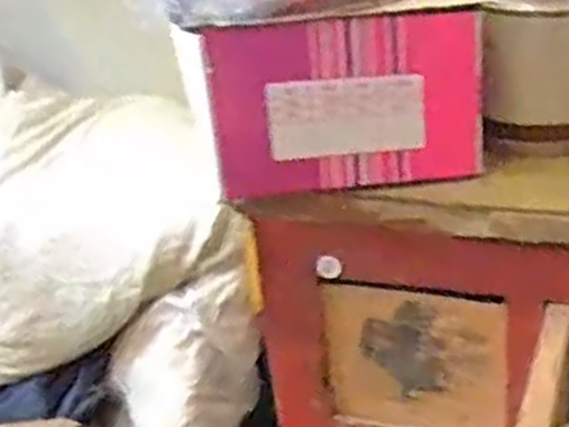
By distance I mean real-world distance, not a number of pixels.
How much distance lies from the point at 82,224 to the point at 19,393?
0.177 metres

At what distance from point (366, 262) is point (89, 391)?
0.453 metres

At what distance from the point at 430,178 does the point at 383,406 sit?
179mm

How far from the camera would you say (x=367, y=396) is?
0.629 m

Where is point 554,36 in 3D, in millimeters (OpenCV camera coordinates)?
(170, -112, 548)

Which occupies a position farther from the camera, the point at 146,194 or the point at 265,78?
the point at 146,194

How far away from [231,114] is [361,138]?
0.251 feet

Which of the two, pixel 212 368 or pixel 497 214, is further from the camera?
pixel 212 368

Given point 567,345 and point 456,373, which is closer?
point 567,345

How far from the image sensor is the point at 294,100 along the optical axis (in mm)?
529

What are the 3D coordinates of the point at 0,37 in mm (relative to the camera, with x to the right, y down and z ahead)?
(-306, -193, 1109)

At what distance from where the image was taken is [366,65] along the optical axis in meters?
0.525

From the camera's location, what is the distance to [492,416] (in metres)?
0.584

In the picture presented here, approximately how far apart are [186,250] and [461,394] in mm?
363

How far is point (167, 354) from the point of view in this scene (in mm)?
887

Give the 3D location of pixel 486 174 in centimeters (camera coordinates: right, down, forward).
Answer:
(12.9, -2.5, 55.9)

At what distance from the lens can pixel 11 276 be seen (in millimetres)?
939

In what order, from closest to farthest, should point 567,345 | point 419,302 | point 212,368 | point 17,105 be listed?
point 567,345 → point 419,302 → point 212,368 → point 17,105

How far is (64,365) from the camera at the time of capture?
3.076 ft

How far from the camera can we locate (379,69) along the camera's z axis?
20.74 inches

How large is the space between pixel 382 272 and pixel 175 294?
0.366 metres

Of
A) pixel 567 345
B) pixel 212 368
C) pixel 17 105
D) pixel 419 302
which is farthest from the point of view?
pixel 17 105

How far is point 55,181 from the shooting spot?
987 mm
